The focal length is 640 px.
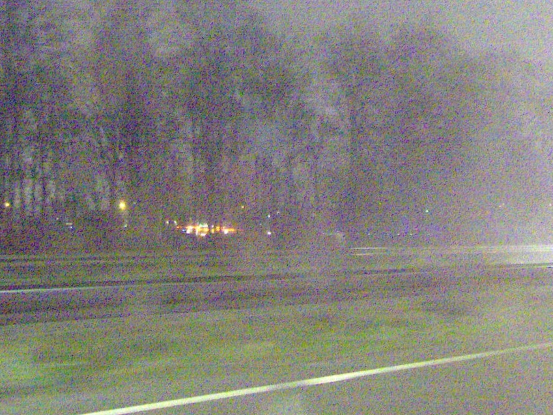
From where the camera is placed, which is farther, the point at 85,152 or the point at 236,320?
the point at 85,152

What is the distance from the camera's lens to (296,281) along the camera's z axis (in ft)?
25.3

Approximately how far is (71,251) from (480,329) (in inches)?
445

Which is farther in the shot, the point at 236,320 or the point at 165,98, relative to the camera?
the point at 165,98

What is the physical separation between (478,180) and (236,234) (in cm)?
1374

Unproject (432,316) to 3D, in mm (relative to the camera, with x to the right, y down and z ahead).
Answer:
(2046, 1407, 8885)

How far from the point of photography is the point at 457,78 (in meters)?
33.5

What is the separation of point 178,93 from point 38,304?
2919 centimetres

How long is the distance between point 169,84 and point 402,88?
39.1 feet

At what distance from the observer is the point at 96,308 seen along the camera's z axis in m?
6.10

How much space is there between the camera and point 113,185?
2390cm

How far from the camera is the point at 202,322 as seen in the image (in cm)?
728

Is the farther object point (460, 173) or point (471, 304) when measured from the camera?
point (460, 173)

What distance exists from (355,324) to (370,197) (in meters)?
25.0

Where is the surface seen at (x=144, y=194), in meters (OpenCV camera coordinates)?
(-4.70, -0.45, 22.44)

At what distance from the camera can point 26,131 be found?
1718 inches

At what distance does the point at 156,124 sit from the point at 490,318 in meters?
25.0

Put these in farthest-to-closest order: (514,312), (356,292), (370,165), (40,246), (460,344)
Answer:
(370,165), (40,246), (514,312), (356,292), (460,344)

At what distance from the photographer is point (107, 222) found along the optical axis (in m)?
23.6

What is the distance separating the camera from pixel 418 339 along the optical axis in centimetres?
763

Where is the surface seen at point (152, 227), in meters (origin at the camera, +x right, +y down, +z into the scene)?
(-4.34, 0.66, 21.88)

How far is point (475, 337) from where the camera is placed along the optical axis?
8.02 metres

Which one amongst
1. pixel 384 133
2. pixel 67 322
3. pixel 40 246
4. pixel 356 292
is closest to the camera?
pixel 67 322
